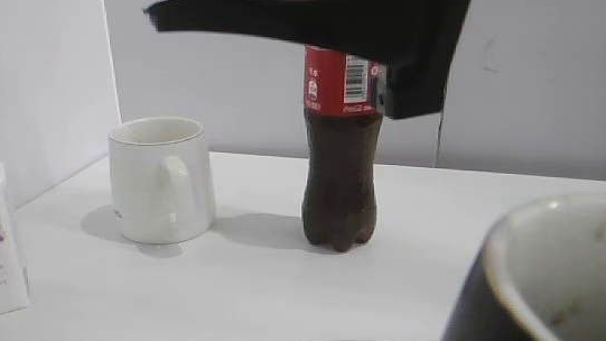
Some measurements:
[request] What's the grasp width for the white mug @ (161, 178)?
(A) 58.2 cm
(B) 30.8 cm
(C) 8.7 cm
(D) 16.3 cm
[reply] C
[request] How far away from the viewer does the white mug @ (161, 178) sit?
(A) 44.4 cm
(B) 125.7 cm
(C) 26.4 cm
(D) 74.7 cm
[reply] A
